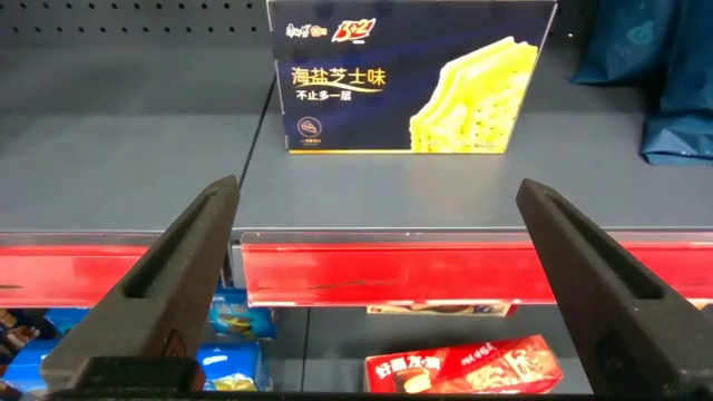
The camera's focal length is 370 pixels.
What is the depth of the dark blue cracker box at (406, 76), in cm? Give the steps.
Real size ~ 17.0 cm
Endpoints: (276, 76), (531, 76)
Size in the image = 531 - 276 = 255 px
Distance = focal length * real size / size in the image = 370 * 17.0 / 255 = 24.7 cm
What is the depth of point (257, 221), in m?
0.231
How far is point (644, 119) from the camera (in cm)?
32.3
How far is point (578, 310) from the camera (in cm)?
9.2
